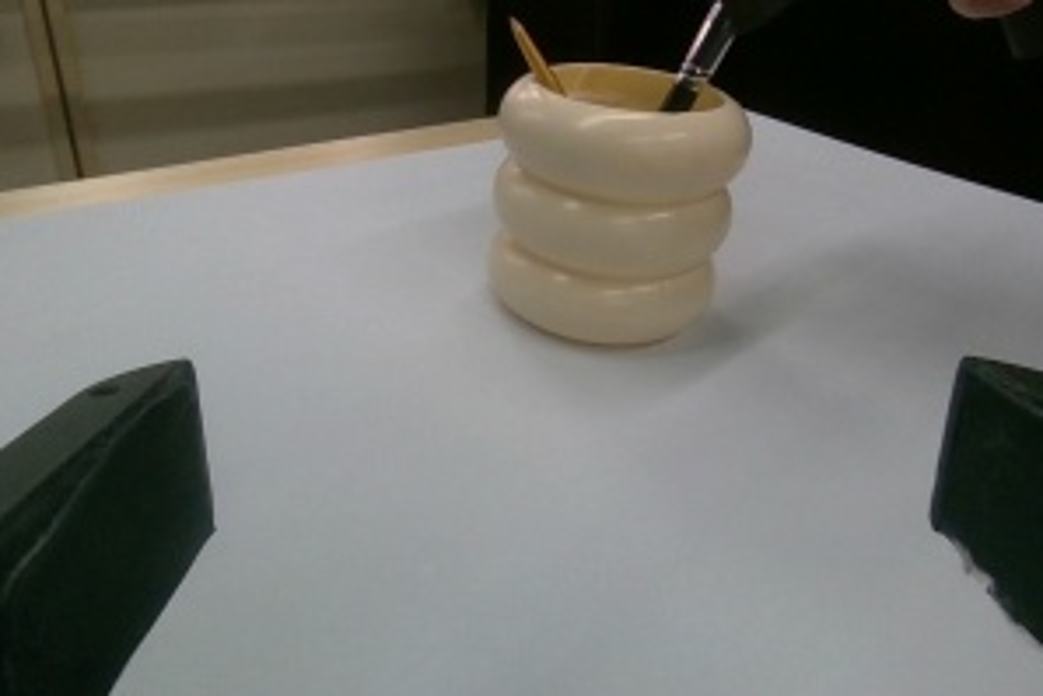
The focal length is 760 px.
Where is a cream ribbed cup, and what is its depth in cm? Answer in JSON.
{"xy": [614, 176], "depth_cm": 28.0}
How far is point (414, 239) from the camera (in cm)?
40.0
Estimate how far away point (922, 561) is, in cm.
23.2
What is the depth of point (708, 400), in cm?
29.7
